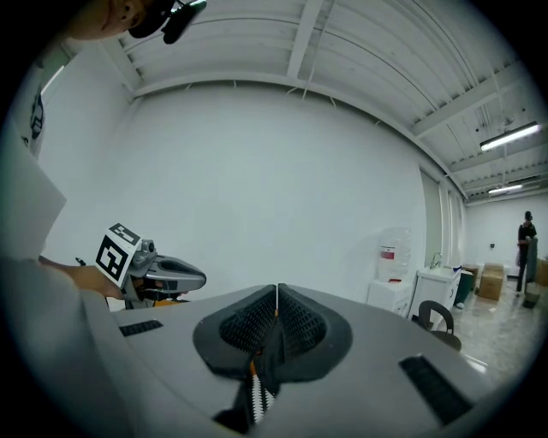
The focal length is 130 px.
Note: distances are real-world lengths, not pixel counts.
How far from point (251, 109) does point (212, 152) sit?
0.619 metres

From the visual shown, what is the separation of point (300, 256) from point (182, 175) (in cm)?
118.1

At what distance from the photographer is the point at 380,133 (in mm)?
1285

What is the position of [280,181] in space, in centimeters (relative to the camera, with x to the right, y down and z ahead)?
(4.2, -31.4, 102.4)

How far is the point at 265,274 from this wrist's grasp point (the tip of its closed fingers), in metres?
0.901

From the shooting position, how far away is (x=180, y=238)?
2.893 feet

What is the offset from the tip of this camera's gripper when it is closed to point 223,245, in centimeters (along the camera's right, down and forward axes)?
(-37.4, 13.0, 81.3)

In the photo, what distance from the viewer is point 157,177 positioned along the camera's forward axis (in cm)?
89.8

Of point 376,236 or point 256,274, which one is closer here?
point 256,274

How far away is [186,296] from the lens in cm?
82.4

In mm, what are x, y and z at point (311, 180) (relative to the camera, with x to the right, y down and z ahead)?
(306, -338, 1059)

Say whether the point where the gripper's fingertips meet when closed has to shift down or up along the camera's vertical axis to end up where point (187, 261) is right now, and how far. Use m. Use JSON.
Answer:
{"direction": "down", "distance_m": 0.263}

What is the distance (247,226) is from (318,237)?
574 mm

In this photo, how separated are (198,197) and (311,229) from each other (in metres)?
0.935

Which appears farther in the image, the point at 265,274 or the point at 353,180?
the point at 353,180

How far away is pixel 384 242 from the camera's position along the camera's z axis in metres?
0.970

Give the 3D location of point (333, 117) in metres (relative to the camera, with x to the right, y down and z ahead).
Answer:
(0.669, -1.185, 1.190)

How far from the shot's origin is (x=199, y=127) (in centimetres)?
99.0

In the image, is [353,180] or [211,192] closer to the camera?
[211,192]

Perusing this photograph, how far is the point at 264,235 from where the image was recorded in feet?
3.160

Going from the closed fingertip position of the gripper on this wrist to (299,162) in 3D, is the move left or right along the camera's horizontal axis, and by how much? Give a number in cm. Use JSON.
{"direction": "right", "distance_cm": 21.6}

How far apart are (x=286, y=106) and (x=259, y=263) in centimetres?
157.5

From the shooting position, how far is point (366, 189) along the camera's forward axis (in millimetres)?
1133

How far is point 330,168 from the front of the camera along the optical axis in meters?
1.099

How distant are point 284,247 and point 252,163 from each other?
2.379 feet
